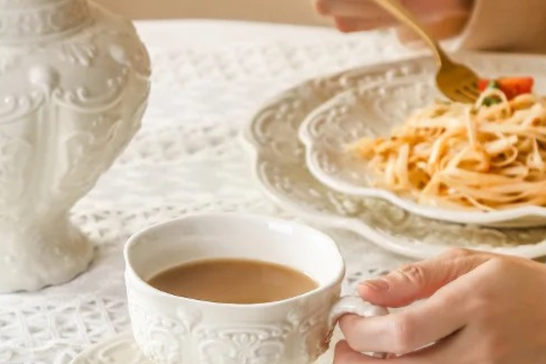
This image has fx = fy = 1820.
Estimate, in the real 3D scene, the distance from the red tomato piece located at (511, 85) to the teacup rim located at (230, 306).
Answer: approx. 37.0 cm
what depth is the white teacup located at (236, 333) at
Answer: approx. 71.0 cm
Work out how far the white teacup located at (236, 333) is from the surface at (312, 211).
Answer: approx. 21.7 cm
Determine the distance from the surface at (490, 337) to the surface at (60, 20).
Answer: approx. 26.1 cm
